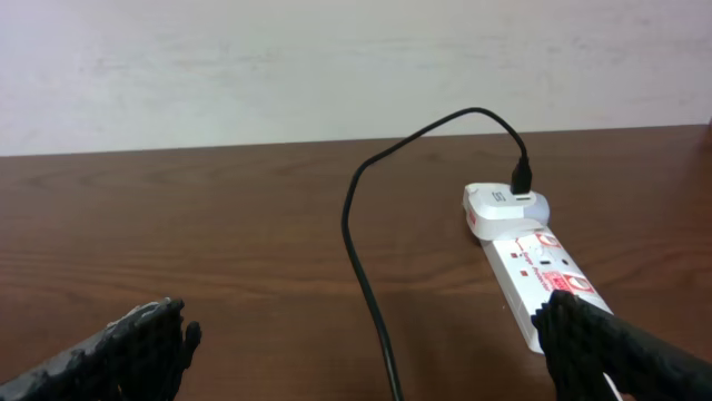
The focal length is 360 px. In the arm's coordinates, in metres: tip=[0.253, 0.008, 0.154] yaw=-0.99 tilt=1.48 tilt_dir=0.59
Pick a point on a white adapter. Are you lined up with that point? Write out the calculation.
White adapter: at (506, 206)
Going straight down, the gripper lands: below the image
Error right in the image ≈ 0.131 m
Error up in the image ≈ 0.216 m
Image right, in the arm's axes = (cos(yaw), sin(yaw)) = (cos(-0.99), sin(-0.99)) = (0.549, -0.836)
Image up, in the arm's axes = (-sin(yaw), cos(yaw)) = (0.836, 0.549)
Move = error right × image right + error up × image up = 0.131 × (0.549, -0.836) + 0.216 × (0.836, 0.549) = (0.252, 0.009) m
Goal = tip + move = (0.253, 0.008) + (0.252, 0.009) = (0.505, 0.017) m
Length of the move = √(0.252² + 0.009²) = 0.252 m
Lined up (within 0.02 m)? 0.252 ≥ 0.02, so no
